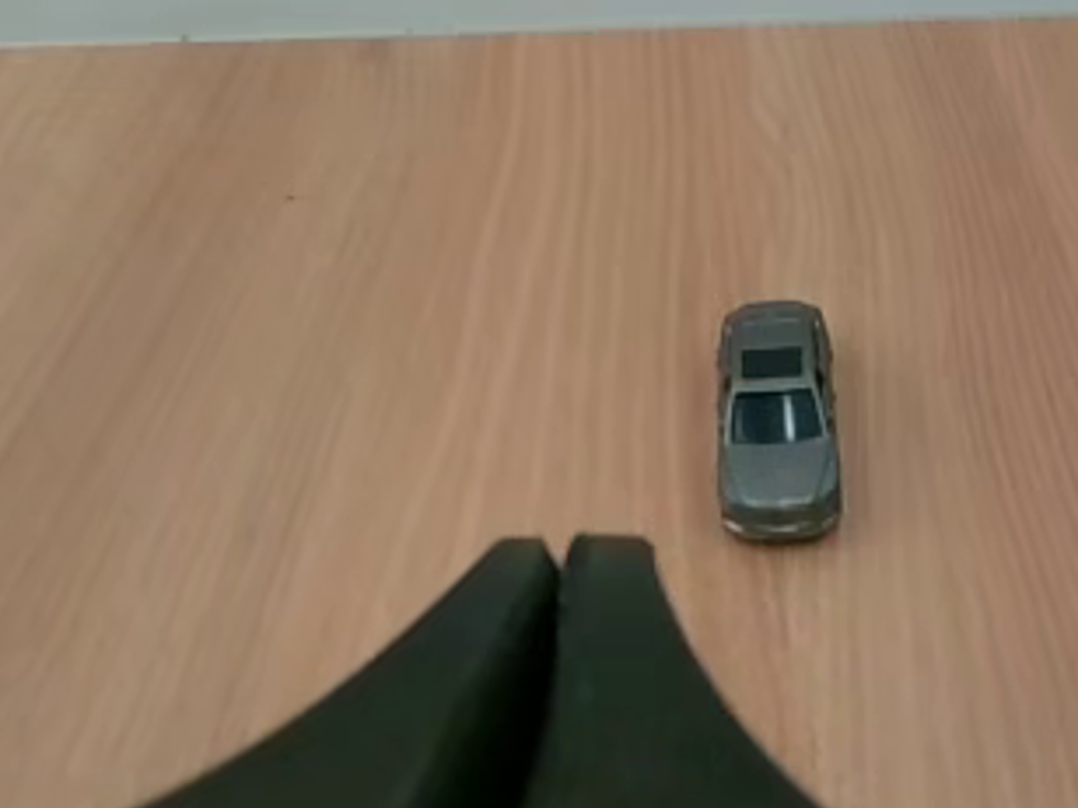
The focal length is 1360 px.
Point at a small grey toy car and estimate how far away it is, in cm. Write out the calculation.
Pixel: (775, 358)
Edge pixels: (719, 421), (834, 421)
Apparent span = 834 - 719 = 115 px
Real span: about 2.5 cm
Depth = focal length * real span / apparent span = 1360 * 2.5 / 115 = 29.6 cm
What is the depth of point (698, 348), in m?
0.341
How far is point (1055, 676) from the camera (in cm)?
25.9
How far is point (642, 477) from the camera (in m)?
0.304
